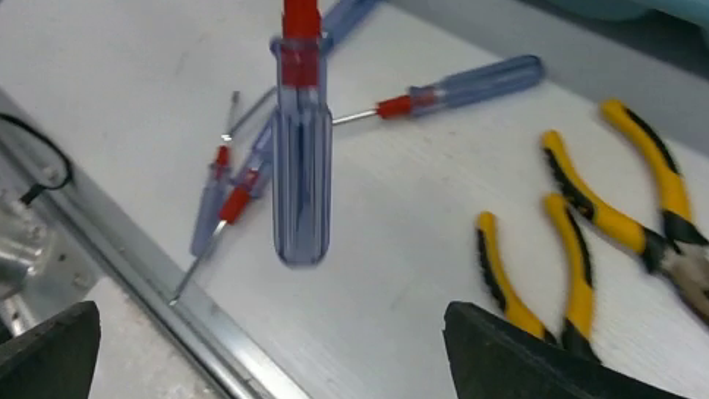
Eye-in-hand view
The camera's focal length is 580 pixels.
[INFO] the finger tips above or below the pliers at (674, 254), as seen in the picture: Below.
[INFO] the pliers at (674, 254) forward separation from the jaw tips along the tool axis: 4.0in.
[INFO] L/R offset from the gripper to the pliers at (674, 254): Right 8.1in.
